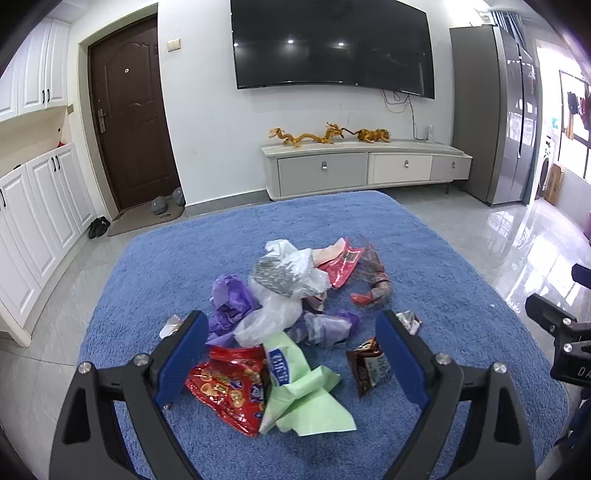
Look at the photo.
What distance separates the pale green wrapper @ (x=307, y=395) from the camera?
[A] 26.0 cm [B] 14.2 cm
[B] 14.2 cm

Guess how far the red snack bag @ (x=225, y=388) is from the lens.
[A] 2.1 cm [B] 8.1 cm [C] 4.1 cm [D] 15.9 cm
[D] 15.9 cm

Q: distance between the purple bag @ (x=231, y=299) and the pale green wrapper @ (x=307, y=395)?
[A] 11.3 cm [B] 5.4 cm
[A] 11.3 cm

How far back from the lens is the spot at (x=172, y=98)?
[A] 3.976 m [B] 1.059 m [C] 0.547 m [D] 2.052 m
[B] 1.059 m

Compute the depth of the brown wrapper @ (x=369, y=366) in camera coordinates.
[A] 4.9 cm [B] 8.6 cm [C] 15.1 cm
[C] 15.1 cm

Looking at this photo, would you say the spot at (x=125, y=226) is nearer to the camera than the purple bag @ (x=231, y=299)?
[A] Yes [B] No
[B] No

